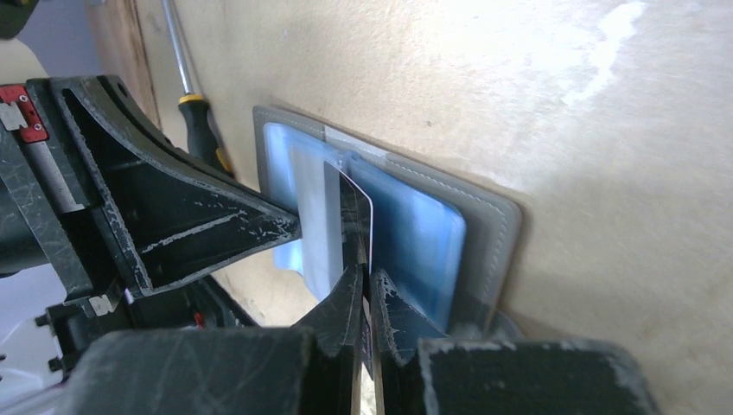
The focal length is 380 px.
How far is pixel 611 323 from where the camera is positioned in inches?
4.13

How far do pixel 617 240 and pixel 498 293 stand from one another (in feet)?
0.14

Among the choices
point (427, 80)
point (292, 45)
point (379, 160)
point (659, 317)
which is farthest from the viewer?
point (292, 45)

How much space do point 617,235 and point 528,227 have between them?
24mm

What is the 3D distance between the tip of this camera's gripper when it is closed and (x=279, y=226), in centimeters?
7.7

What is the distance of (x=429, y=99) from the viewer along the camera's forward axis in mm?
131

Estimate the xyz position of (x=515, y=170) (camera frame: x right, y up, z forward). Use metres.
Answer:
(0.043, 0.013, 0.114)

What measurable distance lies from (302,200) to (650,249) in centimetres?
14.6

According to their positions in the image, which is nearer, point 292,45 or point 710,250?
point 710,250

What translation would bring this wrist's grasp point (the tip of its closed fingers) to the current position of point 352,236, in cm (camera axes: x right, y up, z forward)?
(-0.7, 1.6, 1.2)

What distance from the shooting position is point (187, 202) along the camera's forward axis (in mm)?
183

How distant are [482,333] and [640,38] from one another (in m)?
0.10

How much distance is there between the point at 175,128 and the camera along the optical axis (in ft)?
1.23

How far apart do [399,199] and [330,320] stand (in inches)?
2.67

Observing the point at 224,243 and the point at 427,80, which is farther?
the point at 224,243

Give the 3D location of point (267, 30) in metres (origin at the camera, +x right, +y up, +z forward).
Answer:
(-0.056, 0.097, 0.198)

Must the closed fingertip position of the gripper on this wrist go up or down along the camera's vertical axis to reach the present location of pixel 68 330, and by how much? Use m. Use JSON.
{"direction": "down", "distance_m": 0.094}

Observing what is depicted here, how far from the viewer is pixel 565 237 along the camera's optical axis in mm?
108

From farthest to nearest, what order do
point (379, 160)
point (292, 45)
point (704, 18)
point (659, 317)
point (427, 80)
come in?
1. point (292, 45)
2. point (379, 160)
3. point (427, 80)
4. point (659, 317)
5. point (704, 18)

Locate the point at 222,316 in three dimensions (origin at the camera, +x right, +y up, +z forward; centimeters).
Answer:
(-16.7, -11.4, 41.4)

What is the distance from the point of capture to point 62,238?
0.490 feet

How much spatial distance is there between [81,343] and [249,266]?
0.22 m

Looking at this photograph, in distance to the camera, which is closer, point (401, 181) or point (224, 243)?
point (401, 181)

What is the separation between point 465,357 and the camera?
0.03m

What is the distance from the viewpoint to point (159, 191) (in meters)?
0.18

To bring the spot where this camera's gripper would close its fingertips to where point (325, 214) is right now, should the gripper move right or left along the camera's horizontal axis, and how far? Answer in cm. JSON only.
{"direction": "left", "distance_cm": 2.1}

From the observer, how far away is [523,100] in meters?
0.11
